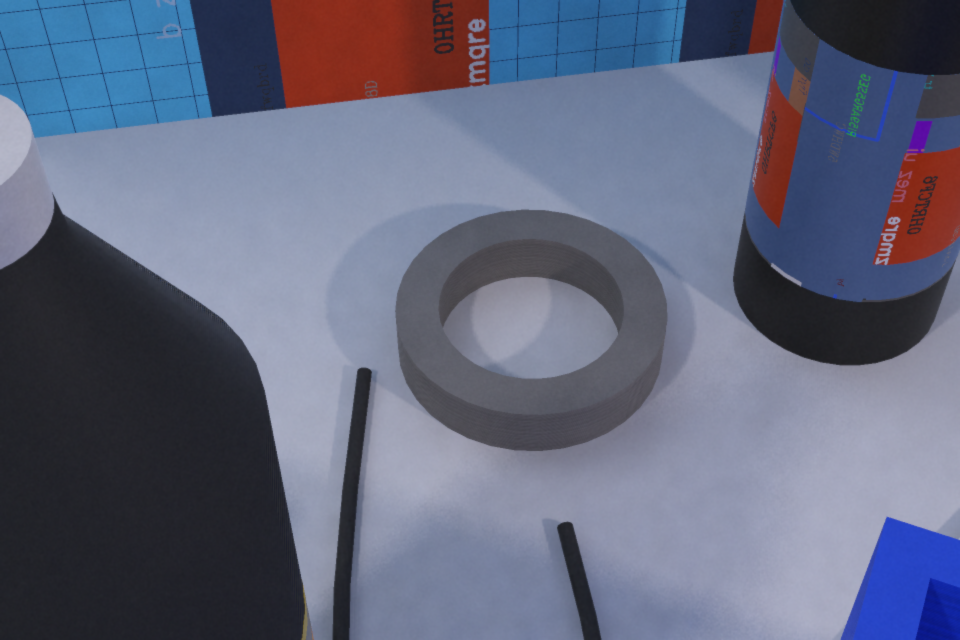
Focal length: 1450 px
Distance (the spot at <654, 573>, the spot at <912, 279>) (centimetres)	15
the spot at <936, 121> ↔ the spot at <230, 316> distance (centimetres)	30
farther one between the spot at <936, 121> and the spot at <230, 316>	spot at <230, 316>
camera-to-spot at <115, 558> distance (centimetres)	27
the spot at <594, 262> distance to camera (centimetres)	61
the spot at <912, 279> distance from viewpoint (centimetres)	57
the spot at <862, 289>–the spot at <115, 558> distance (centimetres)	37
